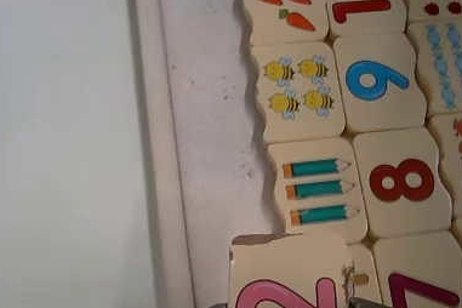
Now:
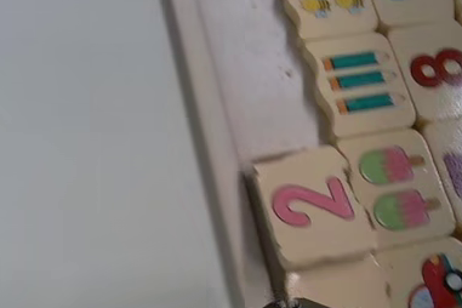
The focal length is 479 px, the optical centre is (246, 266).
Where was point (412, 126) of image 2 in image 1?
[362, 242]
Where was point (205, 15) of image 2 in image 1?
[173, 106]
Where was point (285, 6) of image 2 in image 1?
[255, 101]
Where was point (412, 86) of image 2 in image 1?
[369, 199]
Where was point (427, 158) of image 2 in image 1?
[372, 276]
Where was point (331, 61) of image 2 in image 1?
[291, 167]
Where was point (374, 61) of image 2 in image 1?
[334, 169]
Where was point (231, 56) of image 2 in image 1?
[193, 153]
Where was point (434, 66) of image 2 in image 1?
[395, 177]
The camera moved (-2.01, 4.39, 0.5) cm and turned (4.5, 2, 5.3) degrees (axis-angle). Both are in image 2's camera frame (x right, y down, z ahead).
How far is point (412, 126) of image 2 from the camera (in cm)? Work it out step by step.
In image 1: (362, 242)
Lens distortion: small
Without the rotation = (362, 242) rotated by (-4.5, -2, -5.3) degrees = (343, 270)
Shift in y = 270 − 126 = 144 px
Pixels from centre = 270 − 266 = 4 px
Depth = (focal length × move down − pixels from centre × move ahead) ÷ shift = (479 × 4.39 − 4 × 0.5) ÷ 144 = (2102.81 − 2) ÷ 144 = 2100.81 ÷ 144 = 14.6 cm
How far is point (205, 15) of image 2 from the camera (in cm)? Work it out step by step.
In image 1: (173, 106)
Lens distortion: small
Without the rotation = (173, 106) rotated by (-4.5, -2, -5.3) degrees = (145, 154)
Shift in y = 154 − 15 = 139 px
Pixels from centre = 154 − 266 = -112 px
Depth = (focal length × move down − pixels from centre × move ahead) ÷ shift = (479 × 4.39 − (-112) × 0.5) ÷ 139 = (2102.81 − (-56)) ÷ 139 = 2158.81 ÷ 139 = 15.5 cm
